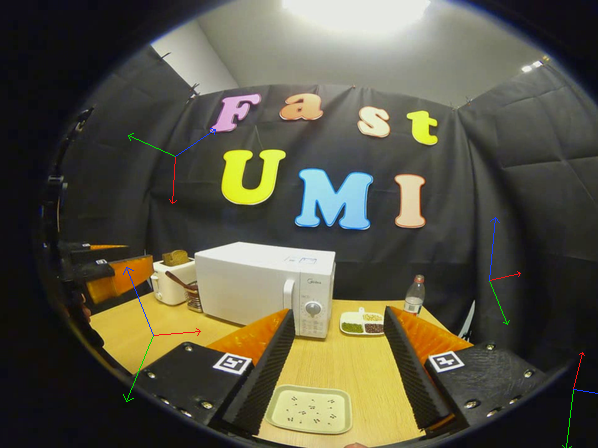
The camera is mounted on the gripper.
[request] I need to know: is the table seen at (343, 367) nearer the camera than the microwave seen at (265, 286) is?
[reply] Yes
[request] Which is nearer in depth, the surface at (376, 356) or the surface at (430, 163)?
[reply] surface at (376, 356)
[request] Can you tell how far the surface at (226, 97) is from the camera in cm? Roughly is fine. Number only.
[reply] 98
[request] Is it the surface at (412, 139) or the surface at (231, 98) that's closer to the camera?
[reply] surface at (412, 139)
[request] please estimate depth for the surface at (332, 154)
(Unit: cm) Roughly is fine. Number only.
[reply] 87
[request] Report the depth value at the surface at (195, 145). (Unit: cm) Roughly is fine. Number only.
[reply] 98
